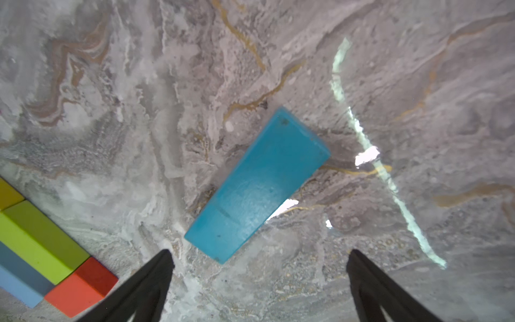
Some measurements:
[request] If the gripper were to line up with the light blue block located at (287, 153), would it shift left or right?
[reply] Right, that's it.
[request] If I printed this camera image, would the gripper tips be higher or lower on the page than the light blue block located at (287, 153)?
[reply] In the camera image, the gripper tips appear lower than the light blue block located at (287, 153).
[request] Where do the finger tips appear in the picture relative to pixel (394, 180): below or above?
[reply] In the picture, the finger tips are below pixel (394, 180).
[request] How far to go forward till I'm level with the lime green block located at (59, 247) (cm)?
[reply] The lime green block located at (59, 247): 3.1 cm.
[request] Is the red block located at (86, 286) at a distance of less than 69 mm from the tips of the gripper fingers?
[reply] No.
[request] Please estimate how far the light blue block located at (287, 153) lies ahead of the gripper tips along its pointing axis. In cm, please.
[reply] Something like 1.0 cm.
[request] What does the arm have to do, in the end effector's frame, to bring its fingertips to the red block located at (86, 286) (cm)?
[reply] In the end effector's own frame, reaching the red block located at (86, 286) takes a move of 13.3 cm to the left, 5.8 cm down and 2.0 cm forward.
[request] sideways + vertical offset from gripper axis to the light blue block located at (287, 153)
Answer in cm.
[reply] The alignment correction needed for the light blue block located at (287, 153) in the gripper frame is 1.2 cm to the right and 5.4 cm up.
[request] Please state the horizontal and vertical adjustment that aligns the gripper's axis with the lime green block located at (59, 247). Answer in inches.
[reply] The gripper should go 6.0 in to the left and 1.2 in down.
